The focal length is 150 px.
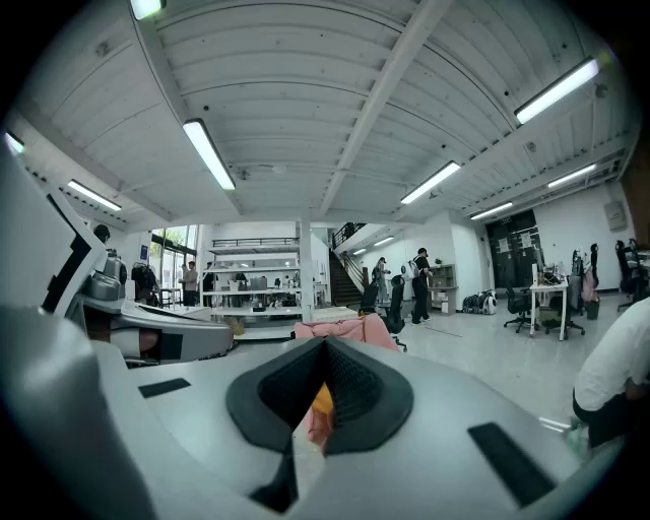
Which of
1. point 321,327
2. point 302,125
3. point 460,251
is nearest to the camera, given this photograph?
point 321,327

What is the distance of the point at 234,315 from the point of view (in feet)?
8.258

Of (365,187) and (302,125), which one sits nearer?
(302,125)

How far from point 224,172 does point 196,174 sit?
831 millimetres

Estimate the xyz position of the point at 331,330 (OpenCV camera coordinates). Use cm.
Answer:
(3.5, 46.9, 99.6)

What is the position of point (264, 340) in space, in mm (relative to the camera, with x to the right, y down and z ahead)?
(-1180, 1507, 2635)

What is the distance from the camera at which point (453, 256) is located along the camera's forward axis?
329.8cm

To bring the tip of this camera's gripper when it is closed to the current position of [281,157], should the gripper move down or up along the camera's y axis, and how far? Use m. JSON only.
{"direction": "up", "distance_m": 1.527}

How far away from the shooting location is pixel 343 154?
185.2cm

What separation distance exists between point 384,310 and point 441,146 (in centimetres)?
274.9

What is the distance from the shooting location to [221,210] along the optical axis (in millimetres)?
3033

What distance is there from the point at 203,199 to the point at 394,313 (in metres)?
3.972

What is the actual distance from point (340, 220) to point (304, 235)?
3.207 feet

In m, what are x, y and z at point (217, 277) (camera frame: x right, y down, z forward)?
(-2.353, 0.347, 2.927)

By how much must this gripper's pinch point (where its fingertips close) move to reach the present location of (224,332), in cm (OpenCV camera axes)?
(-8.2, 0.9, 0.7)

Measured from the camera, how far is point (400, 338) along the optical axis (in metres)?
2.486

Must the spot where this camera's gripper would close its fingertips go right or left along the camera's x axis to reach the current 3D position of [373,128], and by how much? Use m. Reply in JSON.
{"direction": "right", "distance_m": 0.568}

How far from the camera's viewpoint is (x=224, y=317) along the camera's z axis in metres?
2.665

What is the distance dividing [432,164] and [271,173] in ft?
8.557

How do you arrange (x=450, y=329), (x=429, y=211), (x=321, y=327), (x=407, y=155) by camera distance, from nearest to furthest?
(x=321, y=327) < (x=407, y=155) < (x=450, y=329) < (x=429, y=211)

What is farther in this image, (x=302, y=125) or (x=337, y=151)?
(x=337, y=151)

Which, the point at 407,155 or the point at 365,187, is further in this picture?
the point at 365,187

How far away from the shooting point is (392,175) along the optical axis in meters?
2.359

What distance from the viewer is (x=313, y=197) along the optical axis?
3054mm

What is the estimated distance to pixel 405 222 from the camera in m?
3.969

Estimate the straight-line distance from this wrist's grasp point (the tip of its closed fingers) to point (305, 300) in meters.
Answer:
2.891

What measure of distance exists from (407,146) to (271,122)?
5.840ft
